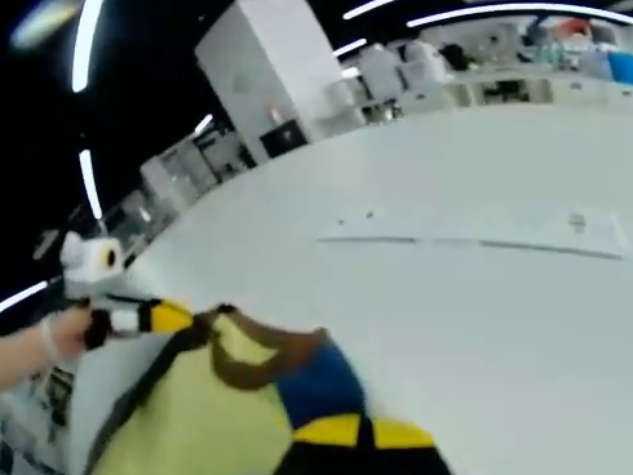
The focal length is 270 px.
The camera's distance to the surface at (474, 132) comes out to 40 cm.
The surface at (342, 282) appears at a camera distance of 22 cm.
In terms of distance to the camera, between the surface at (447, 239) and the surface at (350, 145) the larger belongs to the surface at (350, 145).
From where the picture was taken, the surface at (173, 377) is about 22 cm away.
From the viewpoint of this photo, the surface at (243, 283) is 31 cm away.
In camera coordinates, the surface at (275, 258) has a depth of 32 cm.
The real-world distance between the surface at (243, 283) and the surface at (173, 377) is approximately 13 cm.
